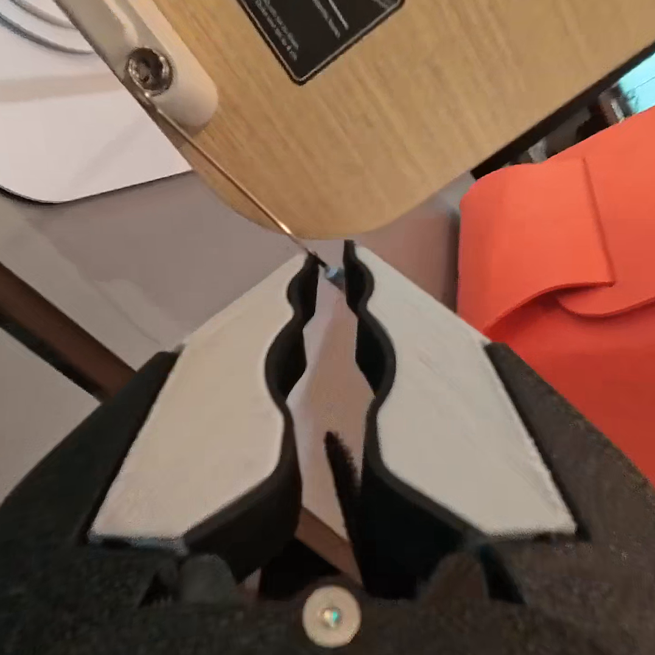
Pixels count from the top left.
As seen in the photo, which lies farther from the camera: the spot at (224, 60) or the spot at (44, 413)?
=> spot at (44, 413)
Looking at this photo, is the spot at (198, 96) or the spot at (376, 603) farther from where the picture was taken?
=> spot at (198, 96)
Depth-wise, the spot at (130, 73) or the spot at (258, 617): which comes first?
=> spot at (258, 617)
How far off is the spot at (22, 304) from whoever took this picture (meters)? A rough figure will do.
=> 0.20
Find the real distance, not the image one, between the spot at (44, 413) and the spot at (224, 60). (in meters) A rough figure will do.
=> 0.14
